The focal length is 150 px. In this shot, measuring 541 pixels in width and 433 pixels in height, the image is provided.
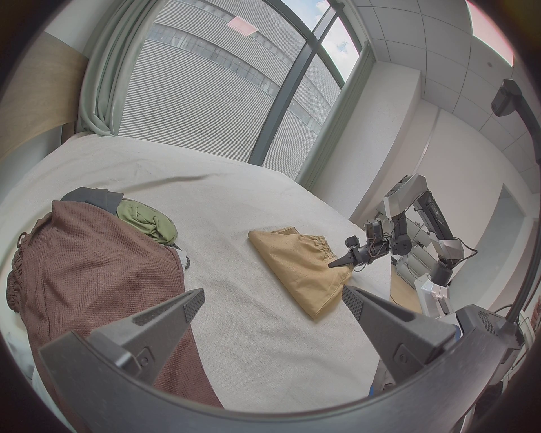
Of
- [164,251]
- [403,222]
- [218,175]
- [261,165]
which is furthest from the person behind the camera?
[261,165]

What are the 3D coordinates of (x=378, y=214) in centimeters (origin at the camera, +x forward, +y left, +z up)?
(216.3, -187.3, 3.6)

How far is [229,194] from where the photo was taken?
0.568 meters

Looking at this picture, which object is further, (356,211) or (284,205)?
(356,211)

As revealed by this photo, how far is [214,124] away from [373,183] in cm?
213.3

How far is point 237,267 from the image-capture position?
0.289 meters

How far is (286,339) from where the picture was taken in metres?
0.194

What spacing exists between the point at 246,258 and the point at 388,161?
252.1cm

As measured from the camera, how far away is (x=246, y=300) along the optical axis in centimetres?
23.6

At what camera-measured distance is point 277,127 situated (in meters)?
1.369

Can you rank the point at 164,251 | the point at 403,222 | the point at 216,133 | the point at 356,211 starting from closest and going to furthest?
the point at 164,251 → the point at 403,222 → the point at 216,133 → the point at 356,211

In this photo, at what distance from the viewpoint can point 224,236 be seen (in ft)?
1.145

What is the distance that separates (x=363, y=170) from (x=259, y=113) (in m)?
1.588

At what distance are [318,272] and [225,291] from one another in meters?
0.218

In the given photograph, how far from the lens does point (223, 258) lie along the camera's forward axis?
295 mm

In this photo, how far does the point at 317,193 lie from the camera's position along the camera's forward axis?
7.440ft

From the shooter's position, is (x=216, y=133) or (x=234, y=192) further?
(x=216, y=133)

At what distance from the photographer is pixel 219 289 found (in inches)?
9.13

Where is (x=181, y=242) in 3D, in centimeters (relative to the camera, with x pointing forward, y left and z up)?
(27.5, 18.6, -5.3)

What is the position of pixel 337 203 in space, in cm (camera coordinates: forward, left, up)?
(208.7, -102.1, 19.8)

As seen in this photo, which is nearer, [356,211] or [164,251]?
[164,251]

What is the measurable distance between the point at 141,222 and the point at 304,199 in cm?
97.4

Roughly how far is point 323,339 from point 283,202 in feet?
2.104
